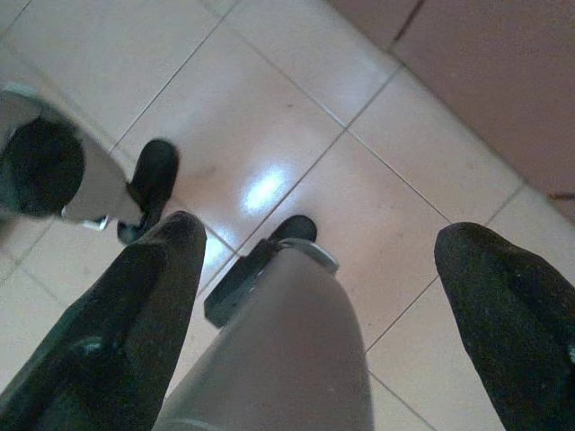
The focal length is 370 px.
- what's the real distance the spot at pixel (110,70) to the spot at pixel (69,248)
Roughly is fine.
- 337mm
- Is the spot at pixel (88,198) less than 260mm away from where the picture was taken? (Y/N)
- N
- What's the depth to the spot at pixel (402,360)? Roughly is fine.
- 651mm
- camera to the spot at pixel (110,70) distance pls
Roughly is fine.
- 653mm
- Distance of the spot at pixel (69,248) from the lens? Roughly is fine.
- 675mm
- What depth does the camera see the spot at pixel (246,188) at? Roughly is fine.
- 653mm
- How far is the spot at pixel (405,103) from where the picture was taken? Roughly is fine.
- 634mm
